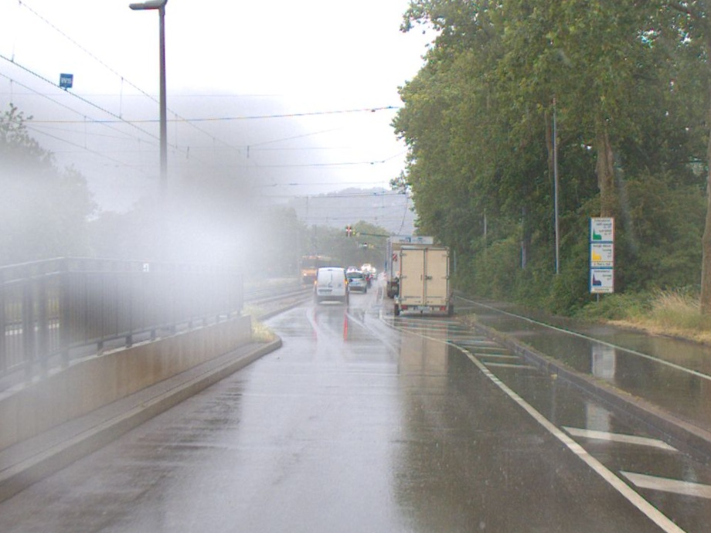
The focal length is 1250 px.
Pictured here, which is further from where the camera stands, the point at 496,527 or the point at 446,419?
the point at 446,419

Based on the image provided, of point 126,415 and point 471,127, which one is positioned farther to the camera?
point 471,127

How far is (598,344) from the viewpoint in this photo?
39.0 m

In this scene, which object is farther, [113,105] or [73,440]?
[113,105]

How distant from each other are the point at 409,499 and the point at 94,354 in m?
5.36

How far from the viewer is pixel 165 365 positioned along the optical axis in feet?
54.0

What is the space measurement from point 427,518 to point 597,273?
105 ft

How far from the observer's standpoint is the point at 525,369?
39.3 metres

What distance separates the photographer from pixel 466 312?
46.8m

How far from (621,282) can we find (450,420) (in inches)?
405

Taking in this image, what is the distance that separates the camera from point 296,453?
10.6 meters

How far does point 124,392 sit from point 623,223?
90.1 ft

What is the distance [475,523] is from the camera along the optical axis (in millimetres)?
7693

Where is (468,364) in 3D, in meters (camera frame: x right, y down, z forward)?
(3.60, 2.97, 39.38)

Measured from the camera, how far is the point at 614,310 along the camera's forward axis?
36.8 m

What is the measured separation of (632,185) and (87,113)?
1797cm

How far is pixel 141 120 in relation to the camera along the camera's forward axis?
29100 mm

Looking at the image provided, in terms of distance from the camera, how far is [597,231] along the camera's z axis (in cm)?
3897

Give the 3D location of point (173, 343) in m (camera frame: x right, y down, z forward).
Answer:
(-2.42, 0.98, 16.77)

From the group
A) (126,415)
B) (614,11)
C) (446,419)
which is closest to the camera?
(126,415)

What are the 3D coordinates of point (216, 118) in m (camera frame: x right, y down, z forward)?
(-3.22, -3.29, 29.29)

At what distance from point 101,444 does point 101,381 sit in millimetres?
2103

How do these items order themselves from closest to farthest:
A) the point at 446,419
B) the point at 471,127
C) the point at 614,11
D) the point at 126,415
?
the point at 126,415
the point at 614,11
the point at 446,419
the point at 471,127
